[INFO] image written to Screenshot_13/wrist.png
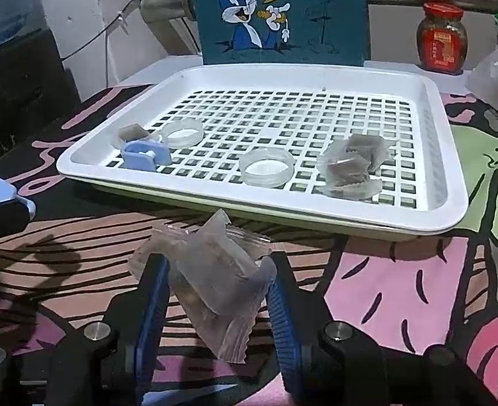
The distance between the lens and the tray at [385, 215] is 181 mm.
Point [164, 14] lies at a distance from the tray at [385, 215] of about 612 mm.
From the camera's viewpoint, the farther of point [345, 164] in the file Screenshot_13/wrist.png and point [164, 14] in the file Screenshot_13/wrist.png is point [164, 14] in the file Screenshot_13/wrist.png.
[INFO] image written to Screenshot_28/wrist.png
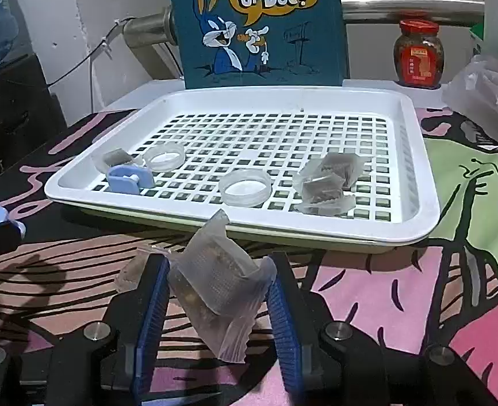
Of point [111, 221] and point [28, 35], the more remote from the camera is point [28, 35].
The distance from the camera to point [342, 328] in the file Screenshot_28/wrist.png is 80 mm.
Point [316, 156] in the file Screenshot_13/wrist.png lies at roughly 282 mm from the camera.
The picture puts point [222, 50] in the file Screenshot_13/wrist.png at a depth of 524 mm.
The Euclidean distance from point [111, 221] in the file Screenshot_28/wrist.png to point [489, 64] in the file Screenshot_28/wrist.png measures 443 mm.
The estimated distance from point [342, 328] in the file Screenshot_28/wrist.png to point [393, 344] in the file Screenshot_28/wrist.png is 112 mm.
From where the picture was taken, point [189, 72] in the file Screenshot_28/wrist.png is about 549 mm away.
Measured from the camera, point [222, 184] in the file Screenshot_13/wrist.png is 218 mm away.
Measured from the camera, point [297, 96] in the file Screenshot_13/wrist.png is 381 mm away.
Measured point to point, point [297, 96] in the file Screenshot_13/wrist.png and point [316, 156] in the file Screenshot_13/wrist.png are 127 mm apart.
